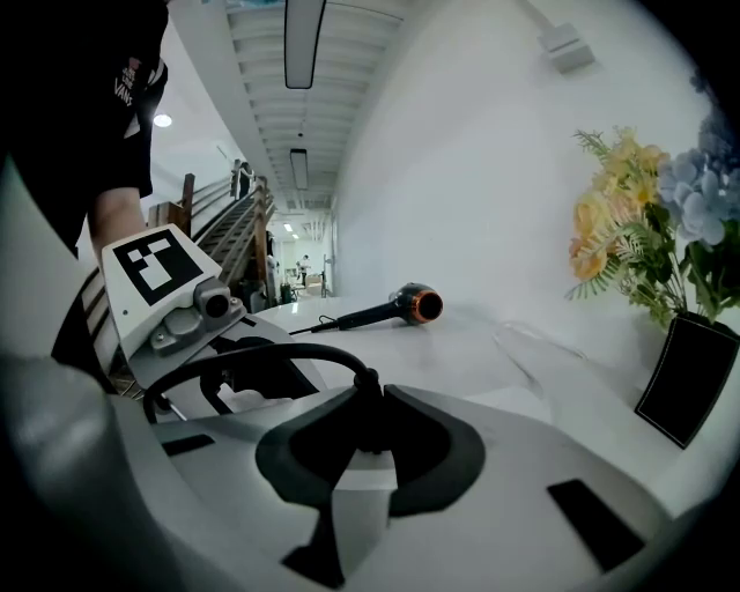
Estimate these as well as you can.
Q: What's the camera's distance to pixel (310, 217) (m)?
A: 3.19
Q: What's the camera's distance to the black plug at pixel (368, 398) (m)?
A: 0.10
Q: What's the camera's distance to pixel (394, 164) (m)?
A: 0.80
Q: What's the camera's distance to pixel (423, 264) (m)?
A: 0.66
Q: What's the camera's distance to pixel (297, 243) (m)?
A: 3.24
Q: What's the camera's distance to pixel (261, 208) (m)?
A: 2.29
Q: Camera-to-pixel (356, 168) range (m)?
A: 1.51
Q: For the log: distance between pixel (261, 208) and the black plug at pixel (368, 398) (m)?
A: 3.15
